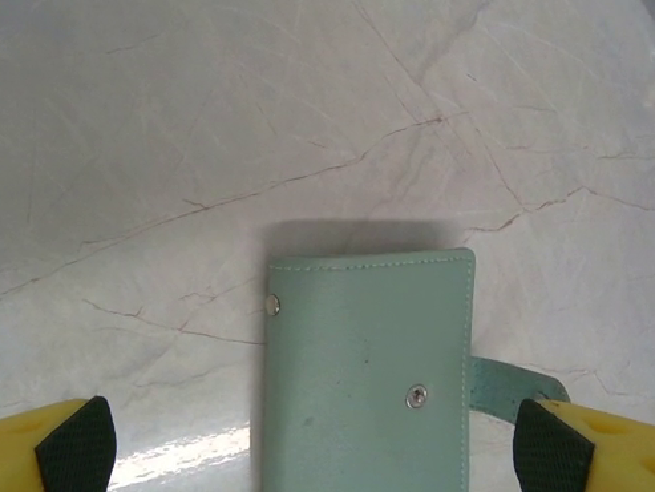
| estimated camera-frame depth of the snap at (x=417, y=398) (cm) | 19 |
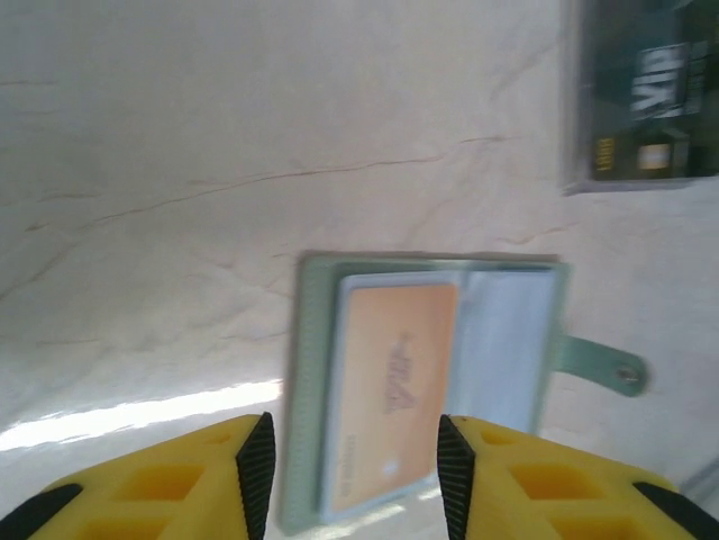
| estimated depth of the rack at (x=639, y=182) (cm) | 21 |
